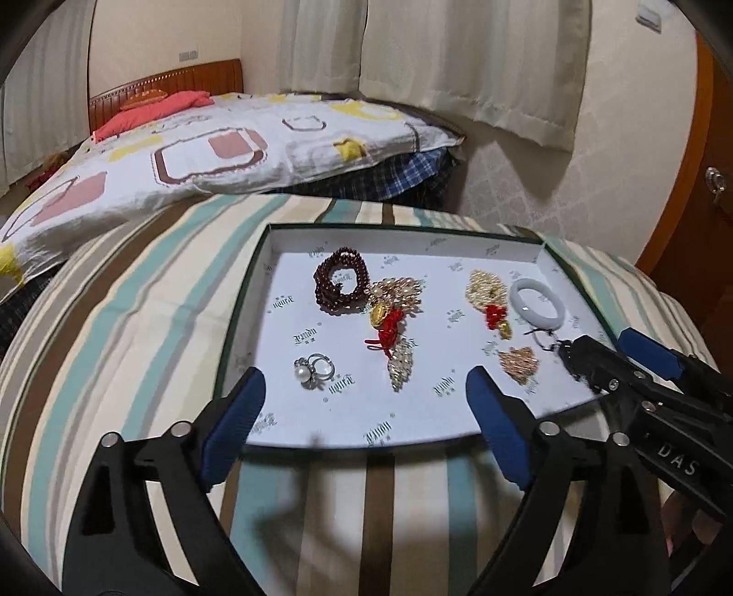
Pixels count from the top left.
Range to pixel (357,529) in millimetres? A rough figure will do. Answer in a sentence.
The camera is separated from pixel (357,529) by 115 millimeters.
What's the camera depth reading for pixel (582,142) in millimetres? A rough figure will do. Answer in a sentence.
Measured from the camera, pixel (582,142) is 541 millimeters away.
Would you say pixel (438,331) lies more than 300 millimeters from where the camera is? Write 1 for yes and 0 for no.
0
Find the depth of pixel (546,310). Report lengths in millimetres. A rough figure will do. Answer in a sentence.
Pixel (546,310) sits 258 millimeters from the camera.
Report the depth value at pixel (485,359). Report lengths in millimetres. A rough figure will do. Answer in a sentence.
Along the camera's viewing axis, pixel (485,359) is 209 millimeters out.
